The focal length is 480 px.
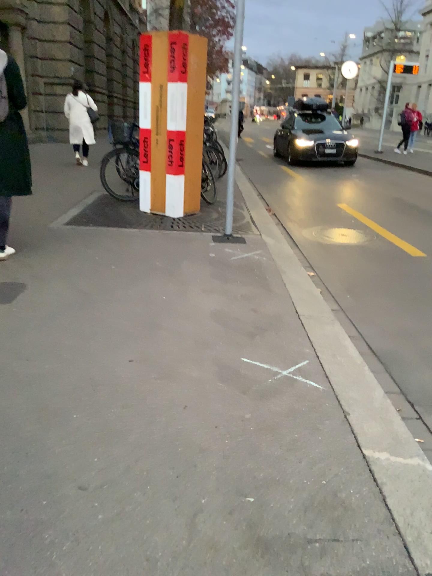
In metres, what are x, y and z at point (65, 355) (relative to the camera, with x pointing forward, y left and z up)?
(2.41, 0.76, -0.37)

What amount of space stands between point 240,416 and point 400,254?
3396 millimetres

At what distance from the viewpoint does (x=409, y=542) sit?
4.81 ft

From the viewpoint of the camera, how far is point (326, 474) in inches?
66.9

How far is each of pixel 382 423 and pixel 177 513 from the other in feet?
3.27

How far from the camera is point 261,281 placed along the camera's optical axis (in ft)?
12.2

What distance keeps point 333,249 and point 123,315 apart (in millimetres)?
2701

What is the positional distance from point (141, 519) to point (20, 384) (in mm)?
964

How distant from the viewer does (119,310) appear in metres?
2.98

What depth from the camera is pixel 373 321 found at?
3.27m

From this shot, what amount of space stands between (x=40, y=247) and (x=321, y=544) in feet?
11.4

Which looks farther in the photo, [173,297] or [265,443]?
[173,297]

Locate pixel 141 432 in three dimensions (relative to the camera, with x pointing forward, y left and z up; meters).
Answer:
(1.87, 0.29, -0.59)

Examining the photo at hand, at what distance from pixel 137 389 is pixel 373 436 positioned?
1029 millimetres

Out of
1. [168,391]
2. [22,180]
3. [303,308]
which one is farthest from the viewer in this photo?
[22,180]

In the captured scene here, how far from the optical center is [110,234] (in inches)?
187

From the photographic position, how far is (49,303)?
119 inches

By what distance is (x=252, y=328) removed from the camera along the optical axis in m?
2.85

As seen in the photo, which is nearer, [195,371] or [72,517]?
[72,517]

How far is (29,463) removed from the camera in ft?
5.48

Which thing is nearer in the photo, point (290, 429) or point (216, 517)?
point (216, 517)

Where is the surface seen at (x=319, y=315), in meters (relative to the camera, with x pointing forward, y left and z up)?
(3.13, -0.69, -0.22)

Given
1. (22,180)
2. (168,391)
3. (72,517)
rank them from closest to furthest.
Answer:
(72,517) → (168,391) → (22,180)
